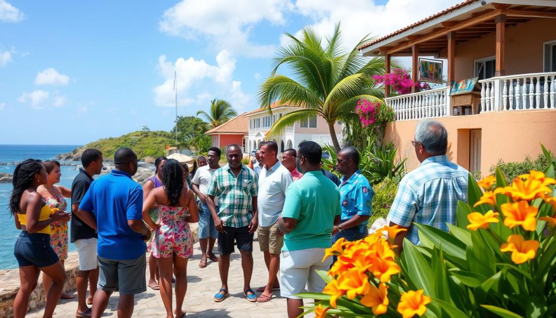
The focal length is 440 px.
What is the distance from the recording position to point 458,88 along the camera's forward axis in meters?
12.5

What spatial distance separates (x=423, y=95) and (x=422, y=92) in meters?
0.22

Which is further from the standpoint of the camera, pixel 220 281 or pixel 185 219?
pixel 220 281

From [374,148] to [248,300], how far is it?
8.55 metres

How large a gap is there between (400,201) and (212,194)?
336cm

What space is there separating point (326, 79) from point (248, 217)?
11.7m

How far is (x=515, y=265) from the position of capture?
1663 mm

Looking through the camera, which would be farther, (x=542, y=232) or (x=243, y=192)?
(x=243, y=192)

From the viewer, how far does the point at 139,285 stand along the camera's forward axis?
14.3 feet

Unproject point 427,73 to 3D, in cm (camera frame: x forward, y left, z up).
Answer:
(1467, -492, 281)

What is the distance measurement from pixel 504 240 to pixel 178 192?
3716mm

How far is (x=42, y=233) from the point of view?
4578 millimetres

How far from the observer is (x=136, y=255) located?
434 cm

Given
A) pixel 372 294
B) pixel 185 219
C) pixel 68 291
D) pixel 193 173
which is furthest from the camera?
pixel 193 173

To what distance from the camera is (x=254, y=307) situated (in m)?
5.54

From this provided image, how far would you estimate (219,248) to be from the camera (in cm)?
589

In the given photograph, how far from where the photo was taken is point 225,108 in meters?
61.1

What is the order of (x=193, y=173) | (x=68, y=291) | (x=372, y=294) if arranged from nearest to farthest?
(x=372, y=294) → (x=68, y=291) → (x=193, y=173)

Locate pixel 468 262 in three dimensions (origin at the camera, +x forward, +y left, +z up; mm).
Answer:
(1757, -752, -410)

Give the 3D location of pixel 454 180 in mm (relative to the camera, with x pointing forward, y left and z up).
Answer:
(3170, -1260, -151)

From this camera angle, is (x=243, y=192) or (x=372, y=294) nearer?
(x=372, y=294)

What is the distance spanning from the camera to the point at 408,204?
3.13 m

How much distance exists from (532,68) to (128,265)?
44.0 ft
